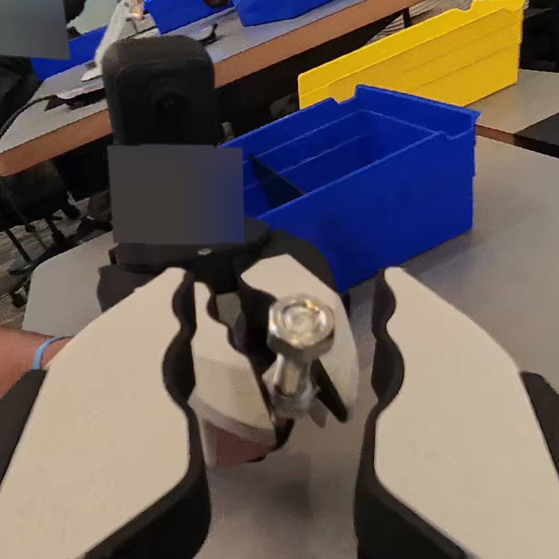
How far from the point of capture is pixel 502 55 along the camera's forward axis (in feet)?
2.235

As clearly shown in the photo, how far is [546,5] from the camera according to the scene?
4.445 ft

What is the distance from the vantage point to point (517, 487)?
0.068 metres

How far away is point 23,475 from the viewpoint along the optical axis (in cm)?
7.1

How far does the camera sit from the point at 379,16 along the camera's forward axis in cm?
77.8

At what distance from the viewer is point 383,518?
6.8 cm

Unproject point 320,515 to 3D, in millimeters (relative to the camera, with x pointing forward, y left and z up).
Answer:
(271, -23, -132)

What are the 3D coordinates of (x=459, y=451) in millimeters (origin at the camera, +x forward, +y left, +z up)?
(74, -27, -26)

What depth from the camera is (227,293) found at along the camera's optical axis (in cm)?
23.1

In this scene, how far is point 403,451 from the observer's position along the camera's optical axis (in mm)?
74

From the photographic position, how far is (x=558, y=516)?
0.064 metres

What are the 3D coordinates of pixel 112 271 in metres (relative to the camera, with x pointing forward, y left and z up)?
(0.220, 0.071, 0.002)
